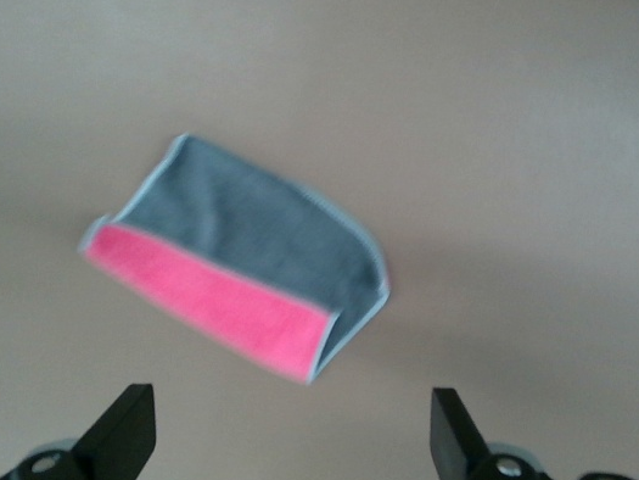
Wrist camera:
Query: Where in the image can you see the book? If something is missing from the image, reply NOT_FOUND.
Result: NOT_FOUND
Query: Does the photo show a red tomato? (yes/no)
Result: No.
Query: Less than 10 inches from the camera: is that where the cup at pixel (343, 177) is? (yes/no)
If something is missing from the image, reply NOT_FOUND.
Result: NOT_FOUND
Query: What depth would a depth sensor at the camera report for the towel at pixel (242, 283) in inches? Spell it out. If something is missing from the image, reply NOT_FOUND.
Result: Eighteen inches.
